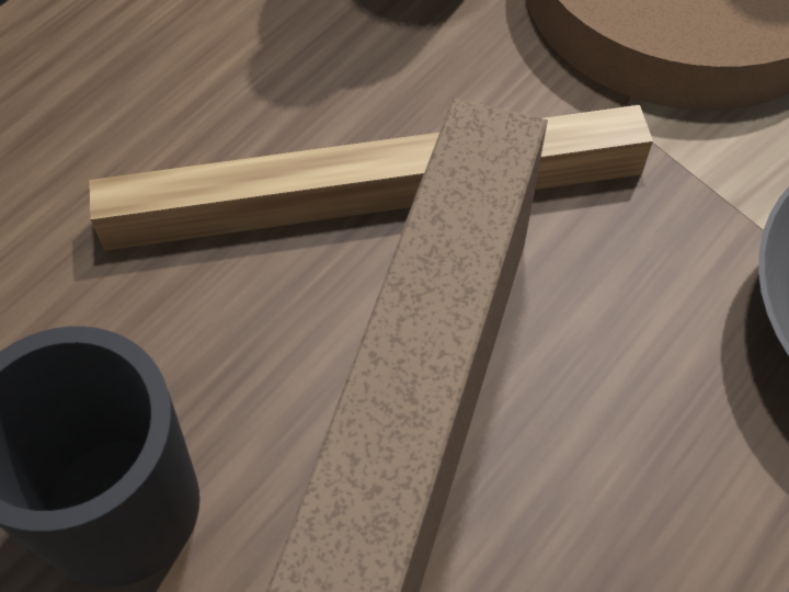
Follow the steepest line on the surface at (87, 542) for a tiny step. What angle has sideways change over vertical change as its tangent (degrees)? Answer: 3
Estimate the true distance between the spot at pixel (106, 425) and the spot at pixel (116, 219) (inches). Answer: 2.6
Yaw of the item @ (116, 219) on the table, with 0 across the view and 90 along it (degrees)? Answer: 10
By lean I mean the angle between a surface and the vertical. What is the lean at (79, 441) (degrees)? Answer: 3
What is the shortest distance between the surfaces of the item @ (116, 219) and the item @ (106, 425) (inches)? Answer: 2.4
